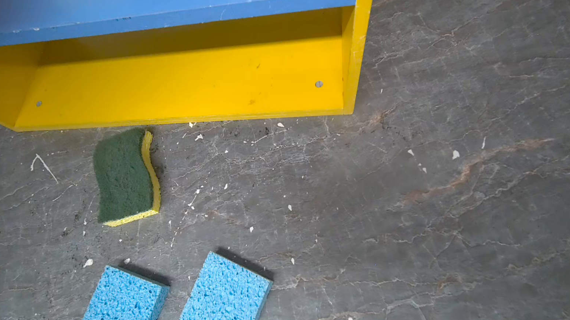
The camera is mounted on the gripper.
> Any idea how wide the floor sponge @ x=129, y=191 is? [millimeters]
75 millimeters
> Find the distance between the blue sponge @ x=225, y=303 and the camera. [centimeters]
25.5 centimeters
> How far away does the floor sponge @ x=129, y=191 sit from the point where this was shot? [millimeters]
298 millimeters
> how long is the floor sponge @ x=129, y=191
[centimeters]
11.3 centimeters
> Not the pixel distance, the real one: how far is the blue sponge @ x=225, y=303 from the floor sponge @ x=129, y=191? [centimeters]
17.2 centimeters
